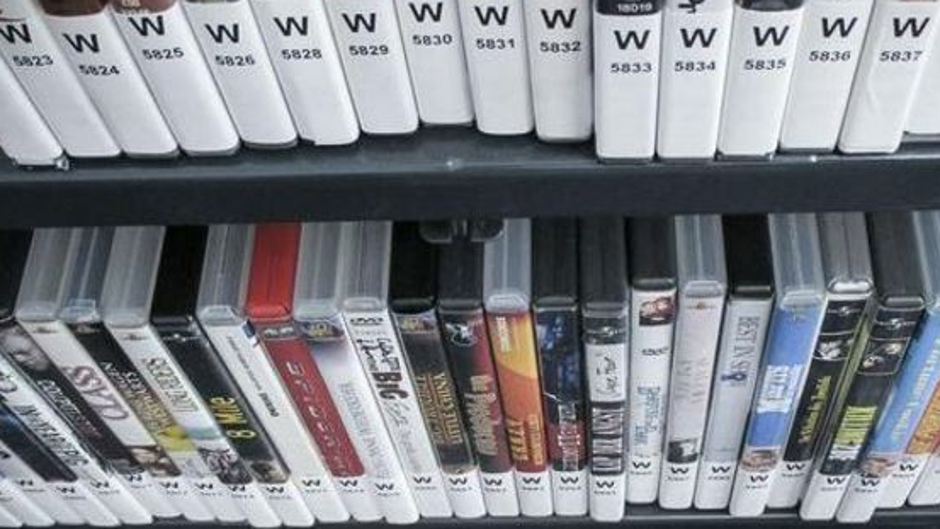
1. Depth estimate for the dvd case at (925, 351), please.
Somewhere near 55.7 cm.
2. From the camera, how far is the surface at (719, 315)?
Roughly 54.9 cm from the viewpoint.
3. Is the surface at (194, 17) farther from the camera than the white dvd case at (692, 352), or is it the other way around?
The white dvd case at (692, 352) is further away.
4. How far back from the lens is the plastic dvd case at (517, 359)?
It's roughly 56.5 cm from the lens.
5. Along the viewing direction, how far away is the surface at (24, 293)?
The camera is 55.4 cm from the surface at (24, 293).
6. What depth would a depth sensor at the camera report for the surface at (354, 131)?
About 49.0 cm from the camera.
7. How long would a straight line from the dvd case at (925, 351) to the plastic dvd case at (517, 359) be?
Close to 14.9 cm.
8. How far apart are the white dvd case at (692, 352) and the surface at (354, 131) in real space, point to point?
I get 16.2 cm.
